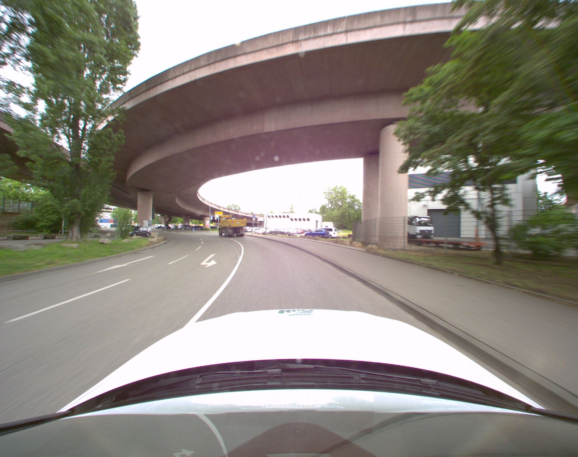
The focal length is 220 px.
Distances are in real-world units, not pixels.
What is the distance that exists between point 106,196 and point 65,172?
2.55 m

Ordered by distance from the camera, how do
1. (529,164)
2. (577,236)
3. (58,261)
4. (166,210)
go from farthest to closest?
1. (166,210)
2. (58,261)
3. (577,236)
4. (529,164)

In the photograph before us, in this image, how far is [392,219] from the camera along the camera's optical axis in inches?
603

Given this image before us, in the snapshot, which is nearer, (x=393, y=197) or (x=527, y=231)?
(x=527, y=231)

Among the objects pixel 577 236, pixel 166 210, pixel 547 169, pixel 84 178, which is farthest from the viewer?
pixel 166 210

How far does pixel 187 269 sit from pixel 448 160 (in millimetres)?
9638

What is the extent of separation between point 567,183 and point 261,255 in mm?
10495

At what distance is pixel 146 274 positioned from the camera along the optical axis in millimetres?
7290

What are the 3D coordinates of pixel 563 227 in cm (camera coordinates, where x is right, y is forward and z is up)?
(1098, 877, -1)

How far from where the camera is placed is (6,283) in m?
6.32

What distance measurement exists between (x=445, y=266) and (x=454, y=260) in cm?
246

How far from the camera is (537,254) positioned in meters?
8.80

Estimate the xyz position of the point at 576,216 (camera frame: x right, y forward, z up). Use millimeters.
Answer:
(10753, 8202, 393)

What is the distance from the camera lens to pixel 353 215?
7820 cm

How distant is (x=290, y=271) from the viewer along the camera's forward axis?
746 cm

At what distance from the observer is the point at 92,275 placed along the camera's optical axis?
7.27 metres

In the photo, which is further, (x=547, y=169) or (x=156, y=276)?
(x=156, y=276)

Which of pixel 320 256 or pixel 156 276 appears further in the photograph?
pixel 320 256

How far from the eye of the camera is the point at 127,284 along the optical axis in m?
6.00

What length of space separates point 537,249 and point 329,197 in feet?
236

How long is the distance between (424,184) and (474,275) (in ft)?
139

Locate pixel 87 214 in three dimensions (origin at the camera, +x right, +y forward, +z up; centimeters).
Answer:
(-1456, 1536, 90)

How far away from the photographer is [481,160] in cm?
768
